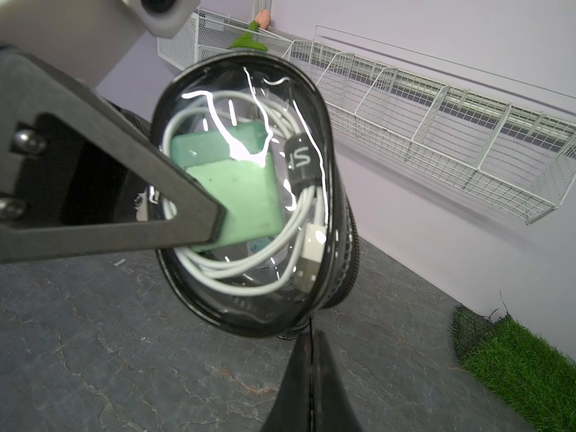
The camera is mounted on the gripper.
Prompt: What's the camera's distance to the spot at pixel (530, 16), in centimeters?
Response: Its depth is about 34.6cm.

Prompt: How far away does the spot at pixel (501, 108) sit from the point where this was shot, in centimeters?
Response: Estimated at 39.9cm.

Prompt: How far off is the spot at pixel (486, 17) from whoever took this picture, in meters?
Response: That's 0.379m.

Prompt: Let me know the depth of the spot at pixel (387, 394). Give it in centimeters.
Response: Maybe 38.0cm.

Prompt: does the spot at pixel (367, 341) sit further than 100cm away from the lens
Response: No.

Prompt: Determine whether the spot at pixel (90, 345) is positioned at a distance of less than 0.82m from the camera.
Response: Yes.

